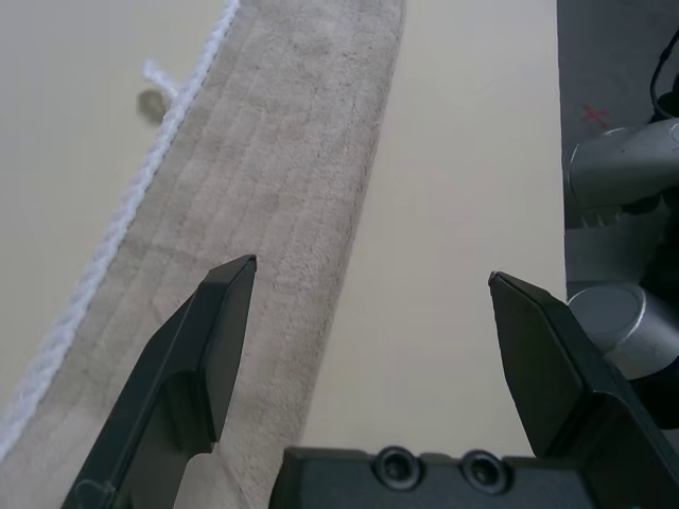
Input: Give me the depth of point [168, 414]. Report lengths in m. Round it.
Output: 0.08 metres
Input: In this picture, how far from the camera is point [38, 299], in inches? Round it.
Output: 8 inches
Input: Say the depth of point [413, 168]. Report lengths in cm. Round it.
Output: 23 centimetres
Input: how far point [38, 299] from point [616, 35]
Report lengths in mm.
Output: 1640 millimetres
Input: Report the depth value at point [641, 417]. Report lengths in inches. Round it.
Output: 3 inches
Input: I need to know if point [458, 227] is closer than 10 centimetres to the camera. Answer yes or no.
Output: No
